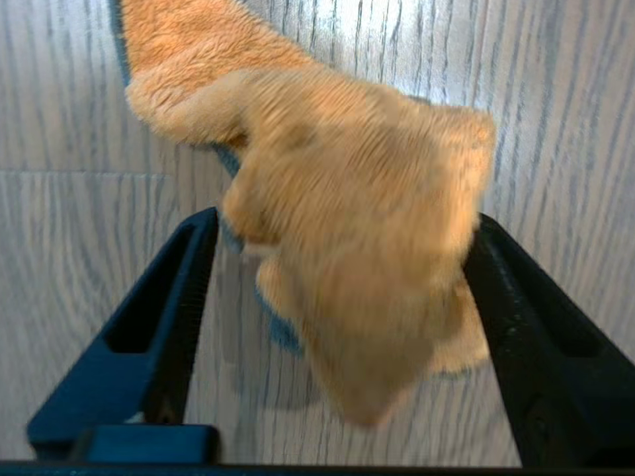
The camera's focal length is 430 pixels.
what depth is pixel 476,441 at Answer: The camera is 227 millimeters from pixel 476,441.
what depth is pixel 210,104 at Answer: The camera is 140 millimeters from pixel 210,104.
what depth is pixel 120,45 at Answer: The camera is 177 millimeters from pixel 120,45.
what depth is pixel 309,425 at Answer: The camera is 227 millimeters from pixel 309,425.
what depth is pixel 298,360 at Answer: The camera is 216 millimeters from pixel 298,360.
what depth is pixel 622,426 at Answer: The camera is 63 millimeters from pixel 622,426.
